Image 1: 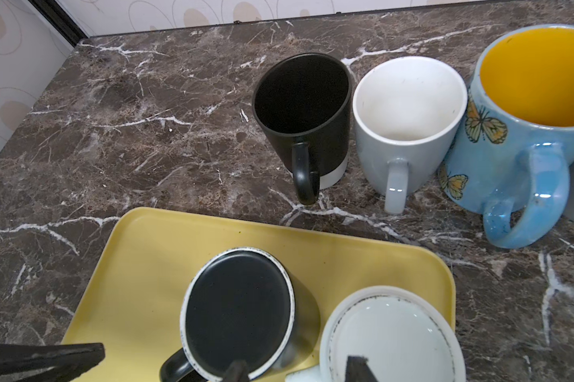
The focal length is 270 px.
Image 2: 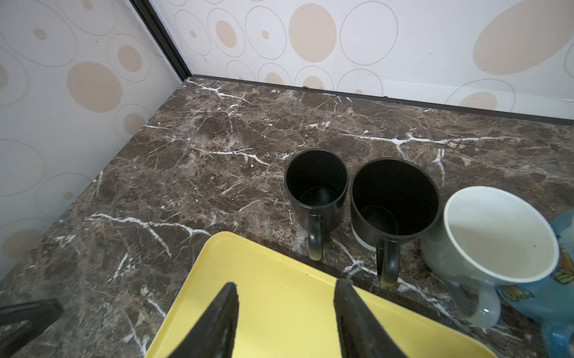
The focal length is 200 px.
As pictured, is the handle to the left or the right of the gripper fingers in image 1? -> left
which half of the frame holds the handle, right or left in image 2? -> right
